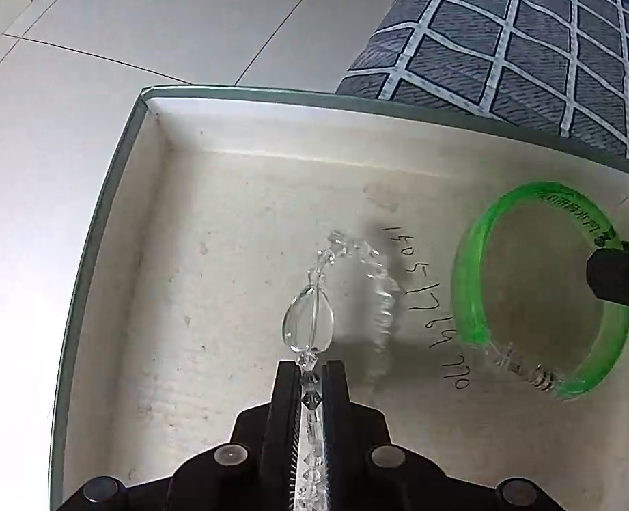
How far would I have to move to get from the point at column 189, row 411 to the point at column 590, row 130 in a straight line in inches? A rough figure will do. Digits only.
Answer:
9
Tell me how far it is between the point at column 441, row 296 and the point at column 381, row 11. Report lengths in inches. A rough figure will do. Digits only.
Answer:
39
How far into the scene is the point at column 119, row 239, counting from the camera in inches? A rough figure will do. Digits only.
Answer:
5
